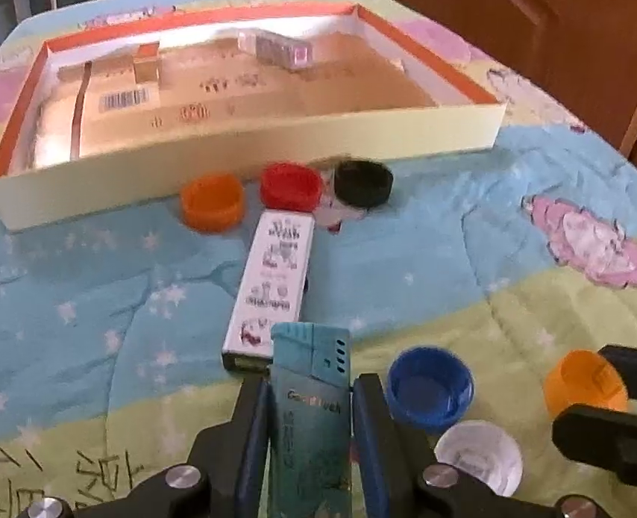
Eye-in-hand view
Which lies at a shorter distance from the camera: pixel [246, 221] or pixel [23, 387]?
pixel [23, 387]
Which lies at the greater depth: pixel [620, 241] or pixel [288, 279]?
pixel [620, 241]
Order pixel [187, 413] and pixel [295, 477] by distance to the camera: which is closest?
pixel [295, 477]
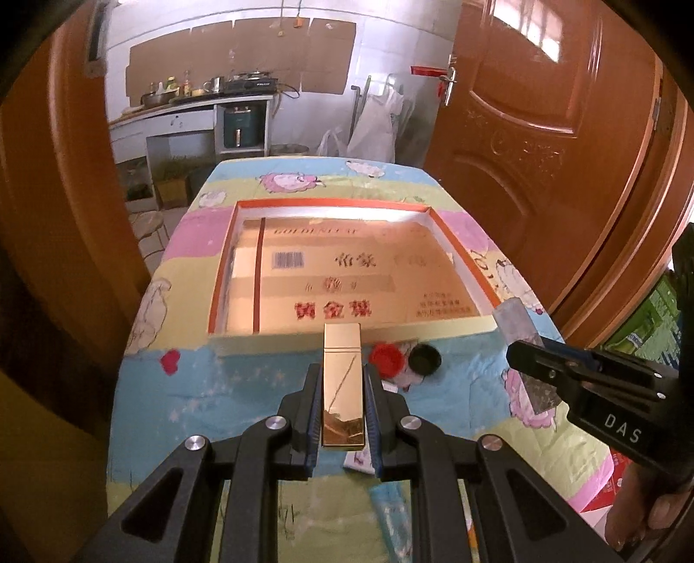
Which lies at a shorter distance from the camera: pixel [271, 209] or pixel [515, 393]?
pixel [515, 393]
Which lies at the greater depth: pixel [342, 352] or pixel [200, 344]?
pixel [200, 344]
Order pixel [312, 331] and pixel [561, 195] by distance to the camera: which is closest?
pixel [312, 331]
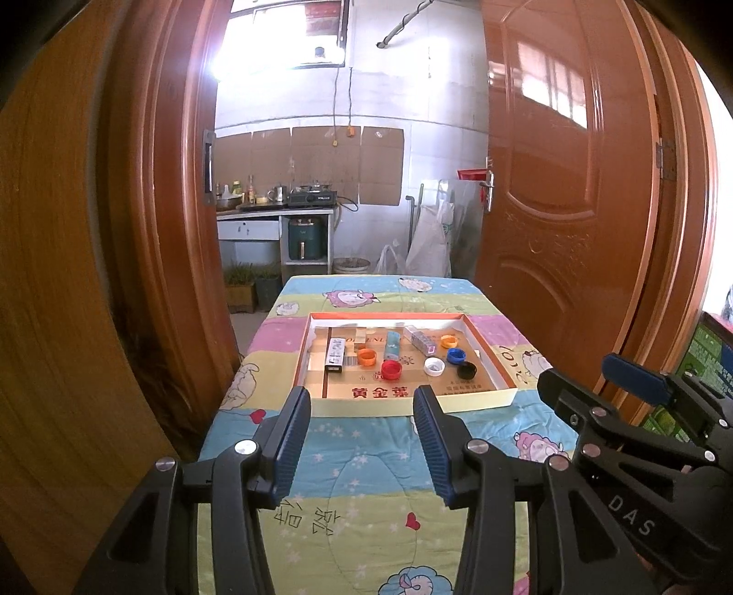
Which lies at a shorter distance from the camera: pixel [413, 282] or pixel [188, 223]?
pixel [188, 223]
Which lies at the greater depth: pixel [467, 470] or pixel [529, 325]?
pixel [529, 325]
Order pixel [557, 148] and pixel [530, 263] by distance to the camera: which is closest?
pixel [557, 148]
